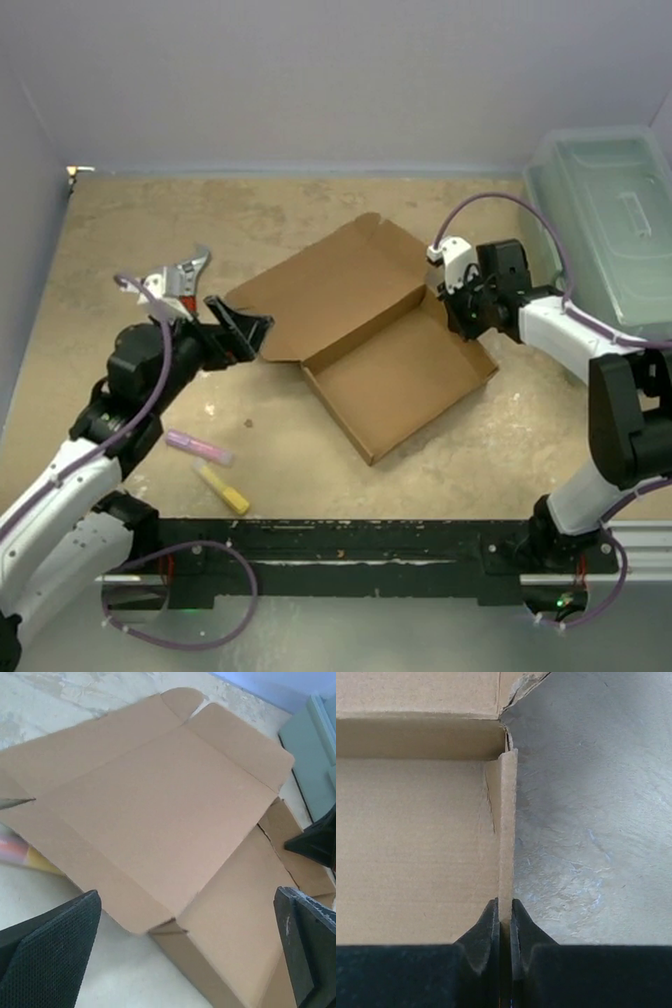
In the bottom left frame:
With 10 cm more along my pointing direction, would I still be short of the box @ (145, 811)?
yes

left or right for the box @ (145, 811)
left

